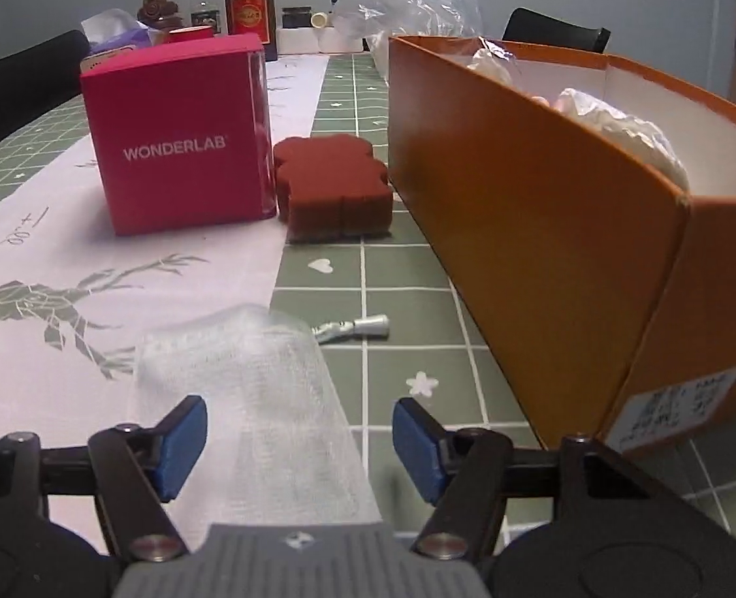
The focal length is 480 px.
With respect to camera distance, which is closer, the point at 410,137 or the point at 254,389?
the point at 254,389

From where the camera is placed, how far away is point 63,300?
0.25 metres

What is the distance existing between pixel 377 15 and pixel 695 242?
70.9cm

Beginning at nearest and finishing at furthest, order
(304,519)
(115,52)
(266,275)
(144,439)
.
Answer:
(144,439) → (304,519) → (266,275) → (115,52)

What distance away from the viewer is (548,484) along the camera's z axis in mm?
86

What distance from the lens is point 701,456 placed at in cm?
17.3

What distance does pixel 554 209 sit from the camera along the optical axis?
0.16 metres

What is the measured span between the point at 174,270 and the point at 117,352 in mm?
75

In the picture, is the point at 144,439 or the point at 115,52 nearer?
the point at 144,439

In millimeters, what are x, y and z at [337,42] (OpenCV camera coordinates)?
(-50, -546, 947)

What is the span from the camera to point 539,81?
1.200ft

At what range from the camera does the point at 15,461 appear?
6.5 centimetres

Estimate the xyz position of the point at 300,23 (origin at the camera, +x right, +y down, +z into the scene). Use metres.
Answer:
(-0.130, -0.593, 0.930)

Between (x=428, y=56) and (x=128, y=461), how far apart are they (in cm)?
24.6

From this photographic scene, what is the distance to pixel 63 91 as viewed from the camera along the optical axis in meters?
0.75

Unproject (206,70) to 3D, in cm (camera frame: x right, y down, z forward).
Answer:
(-9.4, -13.8, 26.1)

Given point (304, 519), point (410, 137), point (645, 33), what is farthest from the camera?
point (645, 33)

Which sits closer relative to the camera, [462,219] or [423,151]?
[462,219]

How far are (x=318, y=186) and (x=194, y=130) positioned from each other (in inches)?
3.41

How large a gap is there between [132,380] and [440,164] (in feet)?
0.64

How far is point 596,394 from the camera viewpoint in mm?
145

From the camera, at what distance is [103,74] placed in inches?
9.60

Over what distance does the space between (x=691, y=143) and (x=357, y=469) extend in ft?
1.07
